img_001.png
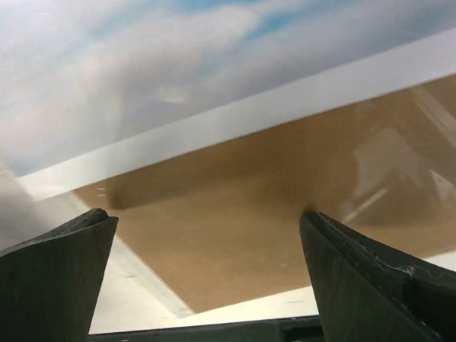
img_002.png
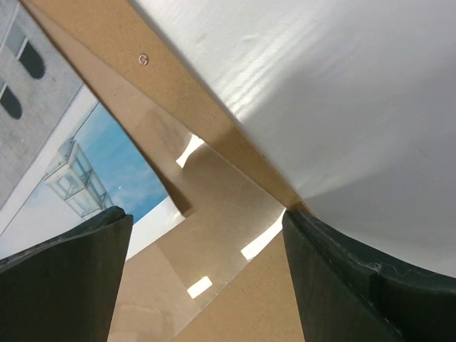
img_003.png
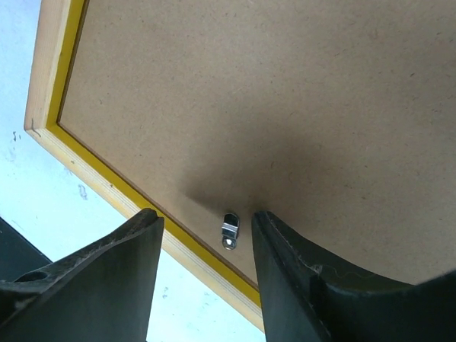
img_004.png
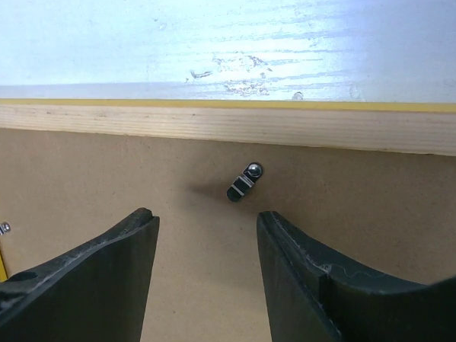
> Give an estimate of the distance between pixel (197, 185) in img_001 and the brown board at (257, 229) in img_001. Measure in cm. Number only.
4
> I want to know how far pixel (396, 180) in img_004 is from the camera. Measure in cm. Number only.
13
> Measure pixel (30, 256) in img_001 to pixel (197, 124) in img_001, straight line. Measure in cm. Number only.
7
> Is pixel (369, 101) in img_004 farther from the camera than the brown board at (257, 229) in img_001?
no
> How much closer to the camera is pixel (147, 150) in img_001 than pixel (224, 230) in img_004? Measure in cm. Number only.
4
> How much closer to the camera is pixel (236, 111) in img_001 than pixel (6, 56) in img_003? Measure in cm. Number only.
7
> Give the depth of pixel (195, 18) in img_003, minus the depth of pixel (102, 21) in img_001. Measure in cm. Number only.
2
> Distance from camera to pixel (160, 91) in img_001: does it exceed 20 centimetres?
no
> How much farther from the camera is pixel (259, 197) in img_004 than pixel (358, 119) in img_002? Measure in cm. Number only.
3
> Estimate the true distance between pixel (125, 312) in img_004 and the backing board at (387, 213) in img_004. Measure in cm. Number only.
11
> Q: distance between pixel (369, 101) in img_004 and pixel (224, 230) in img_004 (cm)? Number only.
9
